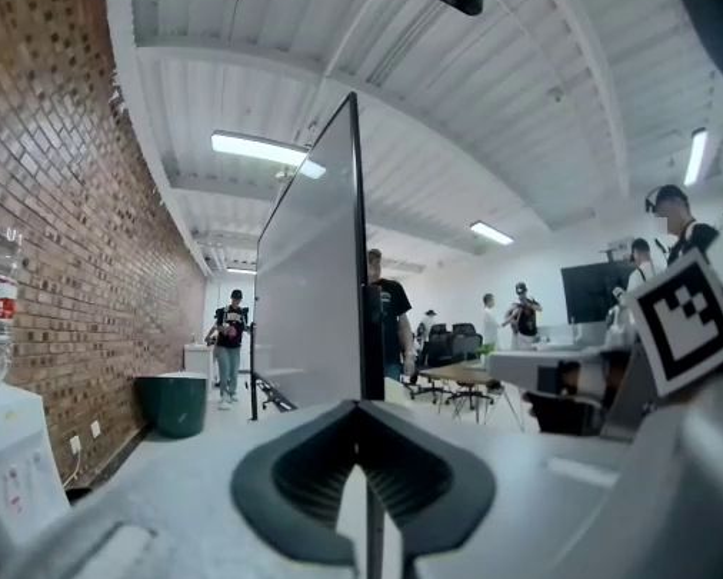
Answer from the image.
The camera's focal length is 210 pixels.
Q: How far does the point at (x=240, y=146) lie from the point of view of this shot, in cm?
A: 117.0
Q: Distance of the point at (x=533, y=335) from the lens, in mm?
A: 2350
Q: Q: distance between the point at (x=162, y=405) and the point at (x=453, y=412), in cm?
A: 270.9
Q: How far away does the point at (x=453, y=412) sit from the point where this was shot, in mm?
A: 2075
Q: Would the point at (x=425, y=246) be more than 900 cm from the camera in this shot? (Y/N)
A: N
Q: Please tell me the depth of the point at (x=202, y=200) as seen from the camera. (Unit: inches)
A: 82.7
